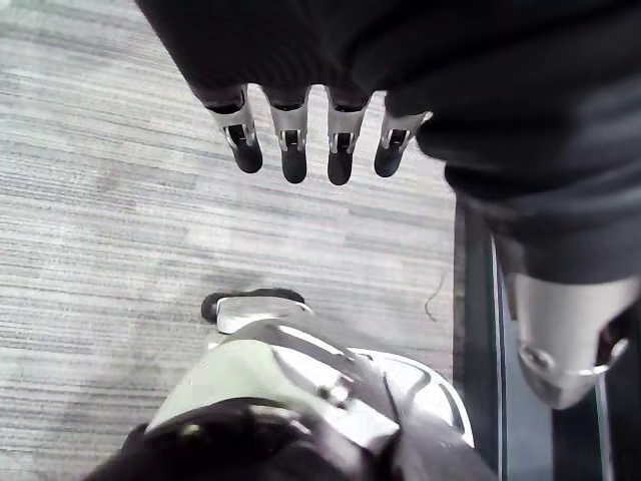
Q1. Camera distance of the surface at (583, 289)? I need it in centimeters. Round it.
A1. about 7 cm

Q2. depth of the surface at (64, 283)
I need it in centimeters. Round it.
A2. about 50 cm

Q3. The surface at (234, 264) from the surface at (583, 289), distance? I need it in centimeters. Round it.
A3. about 55 cm

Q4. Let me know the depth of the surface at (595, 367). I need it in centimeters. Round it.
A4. about 9 cm

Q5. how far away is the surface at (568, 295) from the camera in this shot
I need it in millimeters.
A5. about 77 mm

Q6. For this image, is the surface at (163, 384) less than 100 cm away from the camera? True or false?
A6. true

